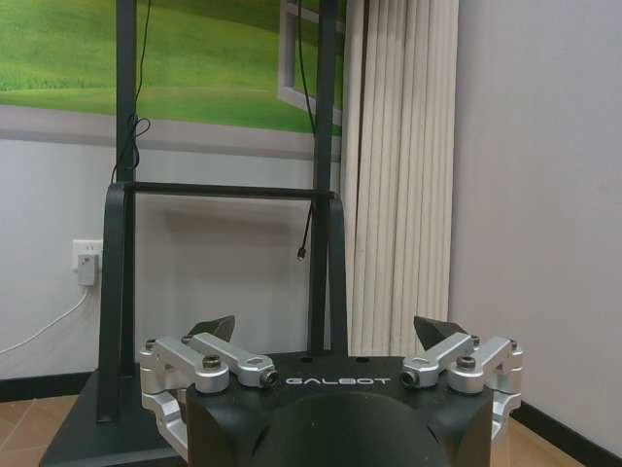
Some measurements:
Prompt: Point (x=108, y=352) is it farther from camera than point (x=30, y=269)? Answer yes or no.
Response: No.

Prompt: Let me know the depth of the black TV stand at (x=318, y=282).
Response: Approx. 107.6cm.

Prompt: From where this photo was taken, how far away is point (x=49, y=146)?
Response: Approx. 95.6cm.

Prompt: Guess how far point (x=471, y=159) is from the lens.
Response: Approx. 114.2cm.

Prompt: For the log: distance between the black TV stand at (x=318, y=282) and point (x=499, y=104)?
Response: Approx. 70.8cm.

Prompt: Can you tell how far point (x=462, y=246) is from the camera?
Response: Approx. 118.5cm.

